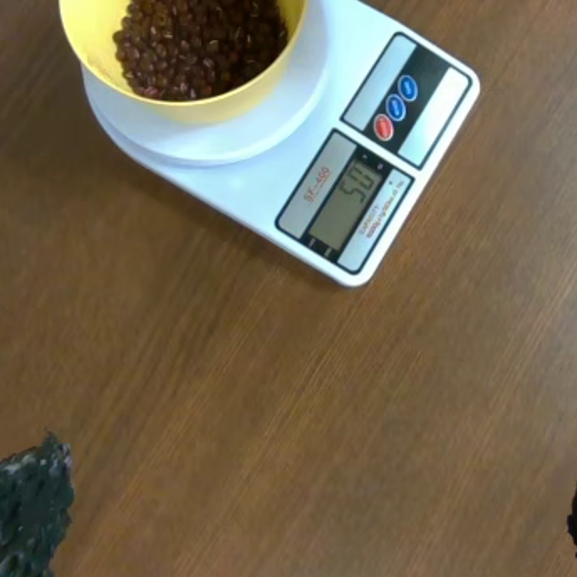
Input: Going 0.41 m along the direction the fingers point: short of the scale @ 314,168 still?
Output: No
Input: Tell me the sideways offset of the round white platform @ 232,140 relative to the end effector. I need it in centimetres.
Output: I'd say 5.4 cm left.
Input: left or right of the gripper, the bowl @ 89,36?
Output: I'd say left.
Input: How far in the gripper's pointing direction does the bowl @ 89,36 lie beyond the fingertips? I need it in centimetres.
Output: Roughly 22.8 cm ahead of the tips.
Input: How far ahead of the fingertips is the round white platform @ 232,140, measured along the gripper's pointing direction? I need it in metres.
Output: 0.234 m ahead.
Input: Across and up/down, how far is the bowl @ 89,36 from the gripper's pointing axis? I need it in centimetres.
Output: It's 12.1 cm left and 6.7 cm up.
